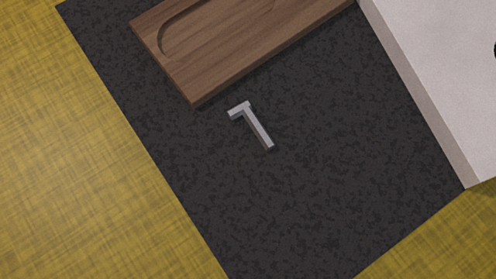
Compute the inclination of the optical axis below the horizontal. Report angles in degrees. 70
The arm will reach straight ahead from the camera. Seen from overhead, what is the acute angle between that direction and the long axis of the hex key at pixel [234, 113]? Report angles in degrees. 32
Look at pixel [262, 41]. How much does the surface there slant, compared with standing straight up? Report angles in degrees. 90
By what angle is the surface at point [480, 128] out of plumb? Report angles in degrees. 90
